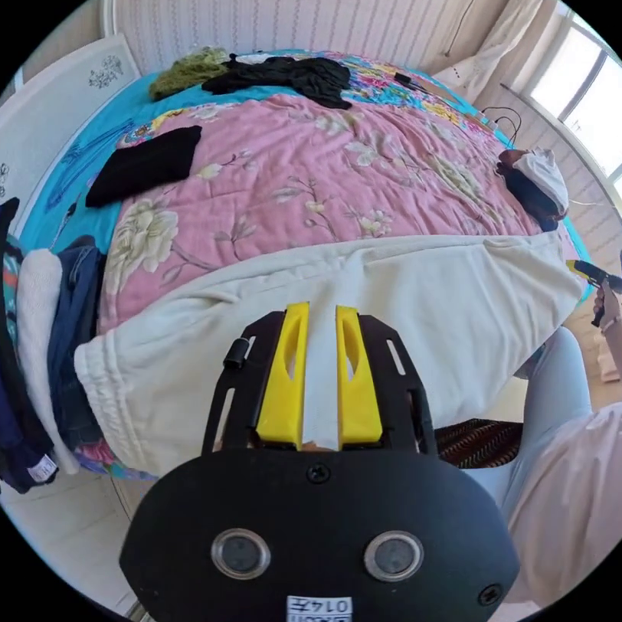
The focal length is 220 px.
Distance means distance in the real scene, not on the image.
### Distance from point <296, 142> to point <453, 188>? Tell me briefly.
Around 0.393 m.

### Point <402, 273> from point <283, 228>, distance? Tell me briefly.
0.189 m or so.

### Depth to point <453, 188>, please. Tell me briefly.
Depth: 0.409 m.

